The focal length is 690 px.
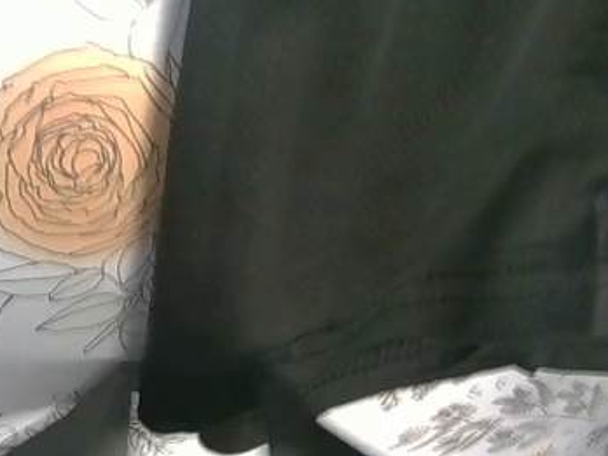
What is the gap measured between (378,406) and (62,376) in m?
0.100

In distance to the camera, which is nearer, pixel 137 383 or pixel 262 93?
pixel 262 93

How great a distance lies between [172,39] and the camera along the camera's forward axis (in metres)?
0.111

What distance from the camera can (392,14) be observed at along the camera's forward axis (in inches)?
4.87

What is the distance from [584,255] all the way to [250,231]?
86 mm

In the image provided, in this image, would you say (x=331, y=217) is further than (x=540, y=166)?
No

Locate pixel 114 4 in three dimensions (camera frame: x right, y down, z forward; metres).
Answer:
(-0.029, -0.034, 0.104)

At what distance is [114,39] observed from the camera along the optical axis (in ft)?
0.348

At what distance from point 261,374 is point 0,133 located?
73 mm

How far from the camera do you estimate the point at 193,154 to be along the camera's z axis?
118mm

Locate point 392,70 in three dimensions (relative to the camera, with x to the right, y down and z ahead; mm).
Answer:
(16, -28, 132)

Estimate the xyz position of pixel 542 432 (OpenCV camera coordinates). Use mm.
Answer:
(89, 78, 268)

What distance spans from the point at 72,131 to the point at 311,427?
61mm

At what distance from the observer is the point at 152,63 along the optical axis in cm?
11.2

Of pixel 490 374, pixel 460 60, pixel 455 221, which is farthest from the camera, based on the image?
pixel 490 374

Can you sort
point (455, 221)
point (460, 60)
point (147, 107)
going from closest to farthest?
point (147, 107) < point (460, 60) < point (455, 221)

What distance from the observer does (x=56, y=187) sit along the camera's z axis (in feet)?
0.372

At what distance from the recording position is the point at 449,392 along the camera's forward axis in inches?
8.52

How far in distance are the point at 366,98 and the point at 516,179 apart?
5.1 cm

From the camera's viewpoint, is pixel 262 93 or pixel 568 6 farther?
pixel 568 6

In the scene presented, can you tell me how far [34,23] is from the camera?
0.323ft

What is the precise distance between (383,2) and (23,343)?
0.089m

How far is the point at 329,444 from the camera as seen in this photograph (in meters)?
0.099
